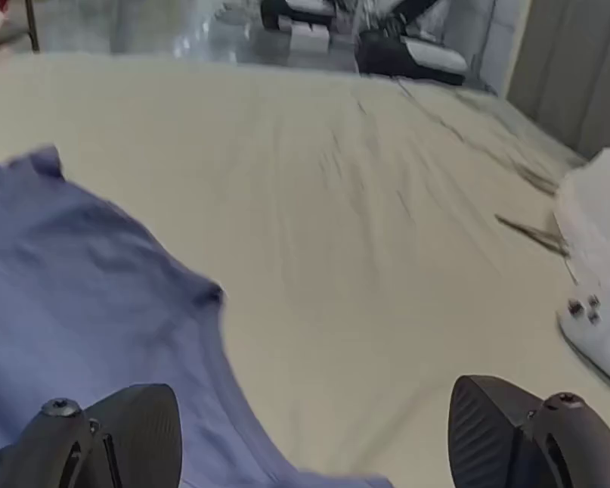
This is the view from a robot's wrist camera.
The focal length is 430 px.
Q: Check whether pixel <404, 127> lies at a greater depth than pixel <431, 82>.
A: no
Q: Is pixel <137, 424> nearer to the camera than pixel <36, 167>, or the other way round? Tell me briefly.
A: pixel <137, 424>
Q: distance from camera to pixel <156, 189>? Answer in a sentence.
A: It's roughly 462 millimetres from the lens.
Q: What's the range from the camera to pixel <526, 131>? Answer in a sentence.
A: It's 783 millimetres away.
Q: What's the spatial distance between pixel <404, 127> and pixel <156, 189>? Answer in a sentence.
A: It comes to 448 millimetres.
Q: Need depth of pixel <55, 251> from the camera. Answer in a sentence.
A: It's roughly 354 millimetres from the lens.
Q: If I drew a straight line from pixel <36, 167> to pixel <526, 131>, how long would it be? Tell me briefly.
A: Around 856 millimetres.
